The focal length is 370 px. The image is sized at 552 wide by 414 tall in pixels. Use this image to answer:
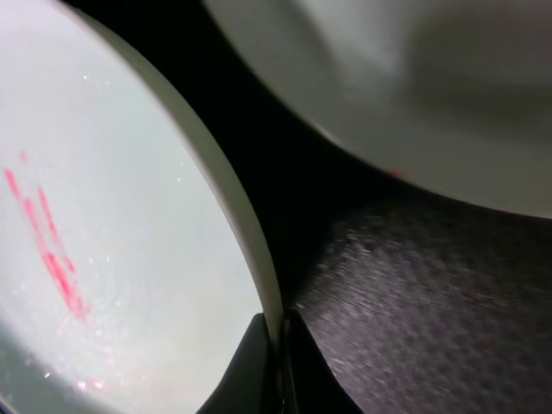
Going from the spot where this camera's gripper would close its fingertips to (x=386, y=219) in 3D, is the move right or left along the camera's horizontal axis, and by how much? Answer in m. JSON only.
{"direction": "right", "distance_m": 0.035}

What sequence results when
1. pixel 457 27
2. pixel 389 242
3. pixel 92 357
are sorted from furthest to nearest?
pixel 92 357
pixel 389 242
pixel 457 27

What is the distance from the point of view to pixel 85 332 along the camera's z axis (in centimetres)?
14.8

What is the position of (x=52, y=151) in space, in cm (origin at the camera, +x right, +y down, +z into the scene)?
(-7.5, -1.9, 12.3)

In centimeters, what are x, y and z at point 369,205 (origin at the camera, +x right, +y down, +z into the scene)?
(2.7, -0.1, 11.0)

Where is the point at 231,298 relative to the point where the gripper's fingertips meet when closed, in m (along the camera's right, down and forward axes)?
(-0.010, -0.008, 0.014)

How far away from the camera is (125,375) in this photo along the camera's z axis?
147 millimetres

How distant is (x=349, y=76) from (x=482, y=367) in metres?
0.096

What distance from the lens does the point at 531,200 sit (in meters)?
0.088

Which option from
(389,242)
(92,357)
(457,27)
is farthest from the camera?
(92,357)

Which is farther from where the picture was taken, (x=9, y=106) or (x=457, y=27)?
(x=9, y=106)

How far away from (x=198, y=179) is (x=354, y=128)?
0.043 metres

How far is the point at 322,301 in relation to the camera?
12.6cm

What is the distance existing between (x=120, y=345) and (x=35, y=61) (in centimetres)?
10.4

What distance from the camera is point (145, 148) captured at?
105 millimetres

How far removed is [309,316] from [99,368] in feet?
0.306

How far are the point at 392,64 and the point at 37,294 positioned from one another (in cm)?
15.8

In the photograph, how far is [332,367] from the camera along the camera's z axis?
0.133 meters

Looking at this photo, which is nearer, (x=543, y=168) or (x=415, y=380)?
(x=543, y=168)

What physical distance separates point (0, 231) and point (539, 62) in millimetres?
186

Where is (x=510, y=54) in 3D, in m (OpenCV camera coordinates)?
(0.052, -0.034, 0.084)

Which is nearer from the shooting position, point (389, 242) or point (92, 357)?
point (389, 242)

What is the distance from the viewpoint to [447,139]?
91 mm

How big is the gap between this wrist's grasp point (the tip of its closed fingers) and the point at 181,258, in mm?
38

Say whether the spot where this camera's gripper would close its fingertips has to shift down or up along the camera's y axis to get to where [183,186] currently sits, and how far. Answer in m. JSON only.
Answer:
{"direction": "up", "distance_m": 0.040}

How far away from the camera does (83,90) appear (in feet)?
0.352

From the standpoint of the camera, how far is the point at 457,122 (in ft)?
0.297
